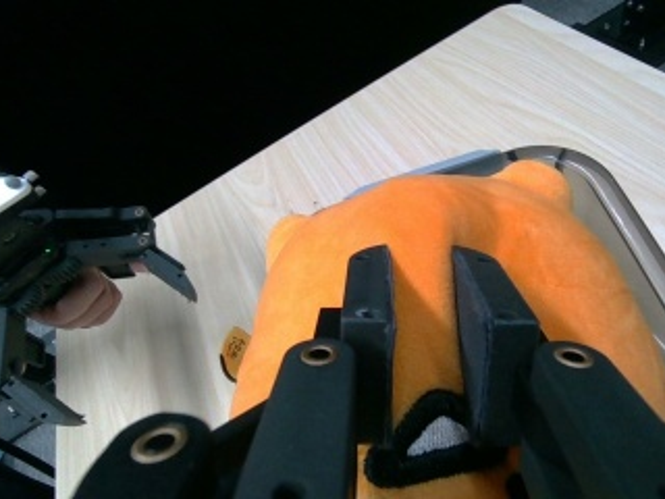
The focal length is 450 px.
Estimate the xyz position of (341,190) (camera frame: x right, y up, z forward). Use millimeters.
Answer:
(10, 56, 430)

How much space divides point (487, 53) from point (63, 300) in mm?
447

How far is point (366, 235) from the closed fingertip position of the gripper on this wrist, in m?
0.016

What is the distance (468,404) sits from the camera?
0.266 ft

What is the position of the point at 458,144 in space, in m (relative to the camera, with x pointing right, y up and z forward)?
(0.116, 0.097, 0.406)

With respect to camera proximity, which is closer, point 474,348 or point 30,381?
point 474,348

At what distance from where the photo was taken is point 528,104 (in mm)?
401

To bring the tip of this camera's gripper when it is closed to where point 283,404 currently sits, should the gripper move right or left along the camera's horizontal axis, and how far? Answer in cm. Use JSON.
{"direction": "left", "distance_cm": 2.6}

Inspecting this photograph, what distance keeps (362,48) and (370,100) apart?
0.276 m

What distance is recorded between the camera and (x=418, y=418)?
0.266 ft

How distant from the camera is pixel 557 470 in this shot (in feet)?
0.200

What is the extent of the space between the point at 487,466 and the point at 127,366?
0.394 metres

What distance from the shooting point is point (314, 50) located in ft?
2.263

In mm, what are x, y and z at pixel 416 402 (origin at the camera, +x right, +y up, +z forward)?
(16, -29, 84)

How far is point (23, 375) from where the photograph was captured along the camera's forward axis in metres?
0.276

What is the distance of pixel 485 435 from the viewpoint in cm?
7.6

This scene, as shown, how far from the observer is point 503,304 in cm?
7.6

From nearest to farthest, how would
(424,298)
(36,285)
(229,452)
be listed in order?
1. (229,452)
2. (424,298)
3. (36,285)

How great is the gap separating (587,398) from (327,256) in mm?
70

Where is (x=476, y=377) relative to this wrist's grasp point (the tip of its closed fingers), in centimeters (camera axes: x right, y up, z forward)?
(0.6, -1.4, -3.3)

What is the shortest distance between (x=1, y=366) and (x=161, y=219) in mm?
266

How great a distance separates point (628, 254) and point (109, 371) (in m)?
0.412

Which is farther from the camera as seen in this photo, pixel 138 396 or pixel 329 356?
pixel 138 396

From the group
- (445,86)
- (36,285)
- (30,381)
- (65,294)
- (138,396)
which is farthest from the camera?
(445,86)

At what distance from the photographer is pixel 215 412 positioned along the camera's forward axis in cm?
34.9

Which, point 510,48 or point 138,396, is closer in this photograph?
point 138,396

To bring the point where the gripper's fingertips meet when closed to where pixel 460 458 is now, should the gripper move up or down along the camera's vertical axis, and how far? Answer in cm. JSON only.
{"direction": "down", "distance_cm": 2.9}
